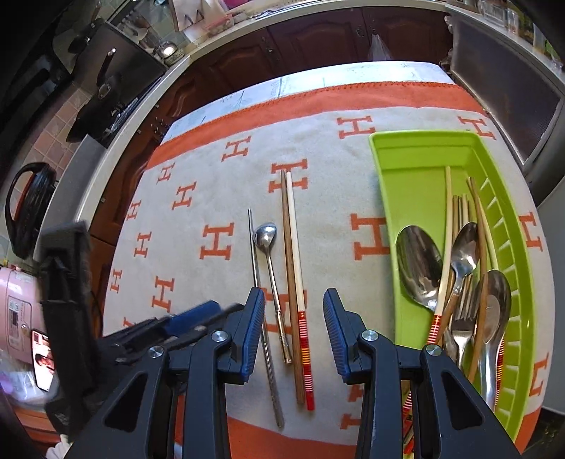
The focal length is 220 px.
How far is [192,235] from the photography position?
0.263 meters

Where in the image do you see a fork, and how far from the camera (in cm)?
(463,317), 11.8 cm

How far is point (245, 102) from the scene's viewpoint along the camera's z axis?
1.180ft

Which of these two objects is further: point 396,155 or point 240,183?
point 240,183

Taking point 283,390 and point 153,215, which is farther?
point 153,215

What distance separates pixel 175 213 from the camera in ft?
0.966

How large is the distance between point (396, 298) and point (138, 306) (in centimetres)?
33.6

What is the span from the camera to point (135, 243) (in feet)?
1.035

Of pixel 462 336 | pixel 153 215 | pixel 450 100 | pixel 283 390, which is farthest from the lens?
pixel 153 215

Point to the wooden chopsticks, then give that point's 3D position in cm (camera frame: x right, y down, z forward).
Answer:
(292, 282), at (0.0, 3.5, 19.1)

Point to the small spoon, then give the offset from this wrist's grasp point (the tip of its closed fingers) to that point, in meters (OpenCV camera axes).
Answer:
(272, 278), offset (-0.020, -0.003, 0.072)

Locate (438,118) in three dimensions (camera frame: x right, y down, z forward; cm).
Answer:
(19.2, -16.3, 20.1)

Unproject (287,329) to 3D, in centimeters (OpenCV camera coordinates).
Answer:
(-0.4, 7.6, 18.0)

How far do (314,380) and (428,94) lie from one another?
392 millimetres

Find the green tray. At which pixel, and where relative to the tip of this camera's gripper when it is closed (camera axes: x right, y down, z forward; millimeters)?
[424,147], offset (125, -128, 36)

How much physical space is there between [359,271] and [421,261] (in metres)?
0.055

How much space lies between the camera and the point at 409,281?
141 mm

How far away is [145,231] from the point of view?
1.032ft

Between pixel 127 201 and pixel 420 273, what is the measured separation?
0.647 meters

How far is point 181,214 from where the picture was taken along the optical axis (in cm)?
28.8

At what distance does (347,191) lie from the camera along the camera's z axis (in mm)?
209
